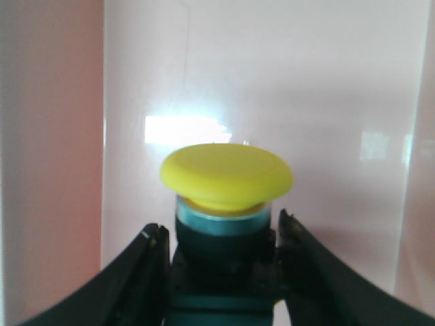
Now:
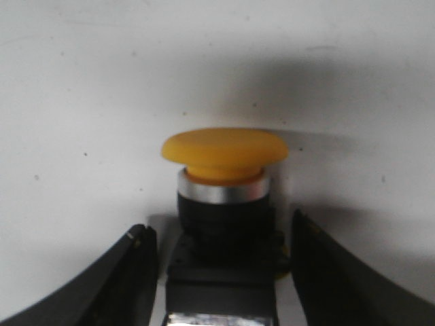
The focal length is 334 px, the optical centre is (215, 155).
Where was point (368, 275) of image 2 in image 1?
on the gripper
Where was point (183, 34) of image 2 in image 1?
out of view
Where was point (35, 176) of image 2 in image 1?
out of view
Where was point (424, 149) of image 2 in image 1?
out of view
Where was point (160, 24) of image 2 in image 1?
out of view
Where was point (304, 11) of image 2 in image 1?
out of view
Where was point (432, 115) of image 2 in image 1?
out of view
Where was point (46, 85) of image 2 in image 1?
out of view
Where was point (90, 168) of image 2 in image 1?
out of view
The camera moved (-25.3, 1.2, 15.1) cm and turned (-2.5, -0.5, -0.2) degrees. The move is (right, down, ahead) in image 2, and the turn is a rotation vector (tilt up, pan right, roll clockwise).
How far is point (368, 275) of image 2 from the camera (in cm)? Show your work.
Match in image 1: it moves with the camera, so can't triangulate
Depth ≈ 7.8 cm
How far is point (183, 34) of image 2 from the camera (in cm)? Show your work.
Match in image 1: out of view, so can't triangulate
Depth ≈ 11.8 cm
